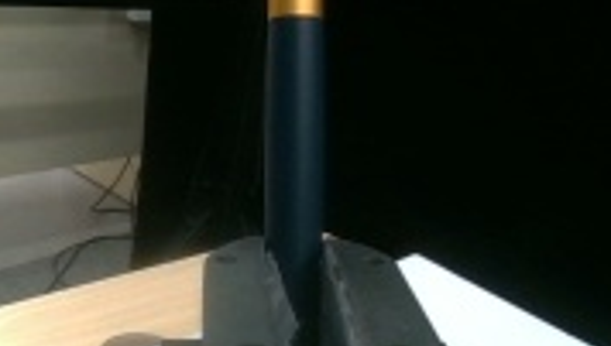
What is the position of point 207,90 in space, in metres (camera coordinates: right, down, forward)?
(-0.177, -0.146, 1.345)

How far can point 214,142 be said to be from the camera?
1.396 m

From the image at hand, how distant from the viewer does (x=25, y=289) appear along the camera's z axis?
167.3 cm

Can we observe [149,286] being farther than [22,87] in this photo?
No

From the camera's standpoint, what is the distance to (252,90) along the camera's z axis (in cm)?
135.8

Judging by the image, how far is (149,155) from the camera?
1352 mm

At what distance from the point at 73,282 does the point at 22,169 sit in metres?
0.298

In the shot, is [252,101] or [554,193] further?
[252,101]

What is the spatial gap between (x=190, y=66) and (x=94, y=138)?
0.611 m

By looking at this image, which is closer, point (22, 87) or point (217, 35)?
point (217, 35)

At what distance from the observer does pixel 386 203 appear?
4.151 ft

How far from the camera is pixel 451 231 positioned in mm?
1174

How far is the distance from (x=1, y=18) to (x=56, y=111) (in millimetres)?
257

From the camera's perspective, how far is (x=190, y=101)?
133.7 cm

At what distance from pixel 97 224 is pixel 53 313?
1619mm

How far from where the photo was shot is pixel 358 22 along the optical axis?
1.296 meters

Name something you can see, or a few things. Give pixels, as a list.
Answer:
- dark pen (293, 135)

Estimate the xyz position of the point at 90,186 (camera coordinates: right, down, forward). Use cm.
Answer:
(-57.3, 3.5, 194.9)
